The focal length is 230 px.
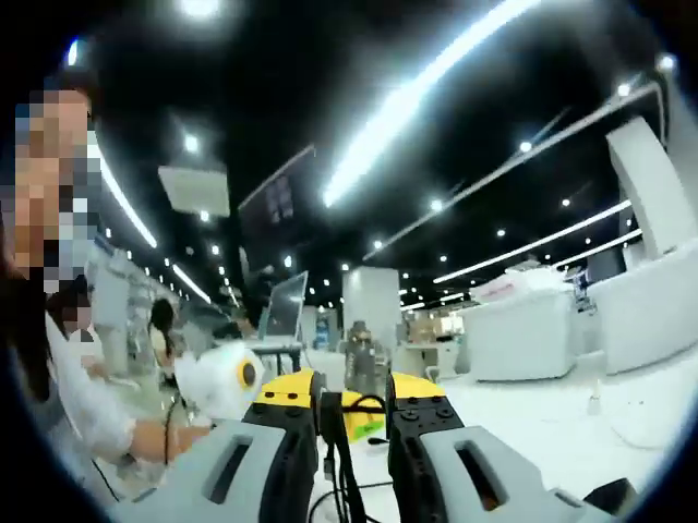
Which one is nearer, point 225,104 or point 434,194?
point 225,104

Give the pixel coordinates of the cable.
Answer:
(340, 479)

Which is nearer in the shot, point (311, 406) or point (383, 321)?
point (311, 406)

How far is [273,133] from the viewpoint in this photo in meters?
2.030

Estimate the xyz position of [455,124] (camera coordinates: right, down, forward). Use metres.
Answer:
(1.046, -1.507, 2.035)

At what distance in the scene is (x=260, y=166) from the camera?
2415 millimetres

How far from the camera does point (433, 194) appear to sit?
320.1cm

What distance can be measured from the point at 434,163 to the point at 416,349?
116.62 inches

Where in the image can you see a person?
(65,403)

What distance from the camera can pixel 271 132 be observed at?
2.014 metres

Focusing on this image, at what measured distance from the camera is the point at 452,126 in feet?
6.784

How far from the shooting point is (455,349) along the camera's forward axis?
9.022 ft

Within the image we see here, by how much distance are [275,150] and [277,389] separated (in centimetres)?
267.6

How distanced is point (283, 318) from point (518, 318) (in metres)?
0.828

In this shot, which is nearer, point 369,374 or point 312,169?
point 369,374

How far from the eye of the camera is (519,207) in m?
3.222

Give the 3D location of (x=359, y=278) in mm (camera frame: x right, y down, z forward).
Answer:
(-1, 372, 5412)

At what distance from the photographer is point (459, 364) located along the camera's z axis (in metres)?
1.856

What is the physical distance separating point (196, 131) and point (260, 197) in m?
1.935
